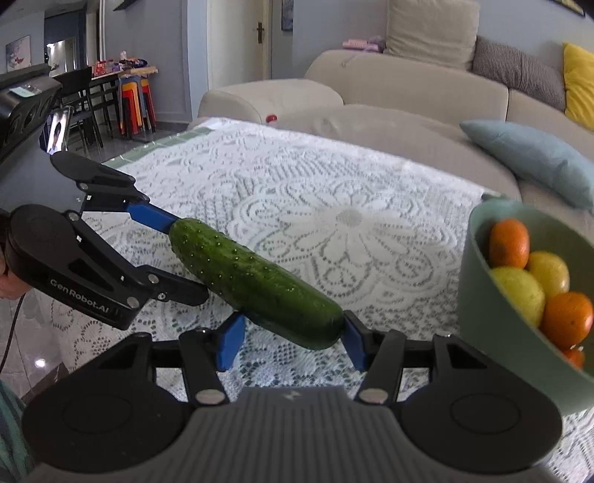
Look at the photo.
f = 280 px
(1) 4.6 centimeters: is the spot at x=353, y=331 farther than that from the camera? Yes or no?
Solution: yes
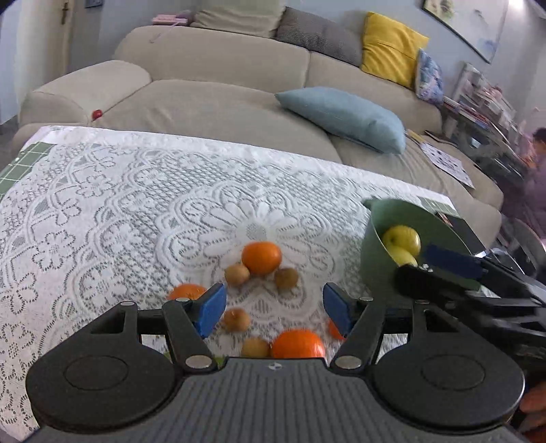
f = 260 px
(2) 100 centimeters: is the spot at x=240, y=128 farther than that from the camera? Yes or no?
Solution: no
